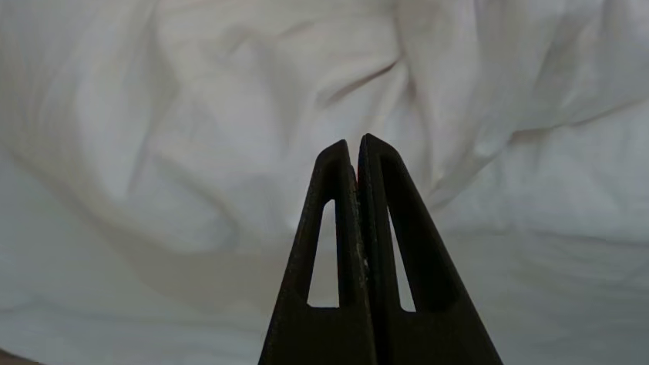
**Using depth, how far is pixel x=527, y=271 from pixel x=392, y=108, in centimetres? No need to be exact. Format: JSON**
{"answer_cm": 21}

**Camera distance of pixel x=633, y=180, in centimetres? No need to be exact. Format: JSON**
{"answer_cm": 40}

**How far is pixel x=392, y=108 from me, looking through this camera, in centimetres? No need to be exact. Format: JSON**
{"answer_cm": 31}

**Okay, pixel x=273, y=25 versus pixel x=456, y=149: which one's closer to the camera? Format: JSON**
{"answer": "pixel x=456, y=149"}

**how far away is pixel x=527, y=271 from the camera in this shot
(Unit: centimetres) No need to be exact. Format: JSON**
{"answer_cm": 42}

